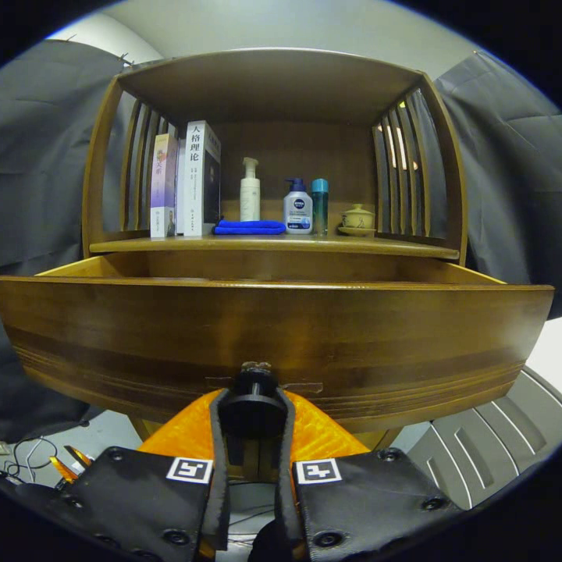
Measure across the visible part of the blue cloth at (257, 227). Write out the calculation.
Physical size: about 12.9 cm
Opposite edges: (215, 227), (284, 227)
Apparent size = 284 - 215 = 69 px
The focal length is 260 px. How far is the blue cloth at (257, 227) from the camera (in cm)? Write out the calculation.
Distance = focal length * physical size / apparent size = 260 * 12.9 / 69 = 48.6 cm
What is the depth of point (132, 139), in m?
0.349
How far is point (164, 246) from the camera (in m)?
0.301
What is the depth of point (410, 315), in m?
0.133
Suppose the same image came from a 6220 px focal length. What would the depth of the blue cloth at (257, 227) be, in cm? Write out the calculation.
Distance = focal length * physical size / apparent size = 6220 * 12.9 / 69 = 1162.9 cm
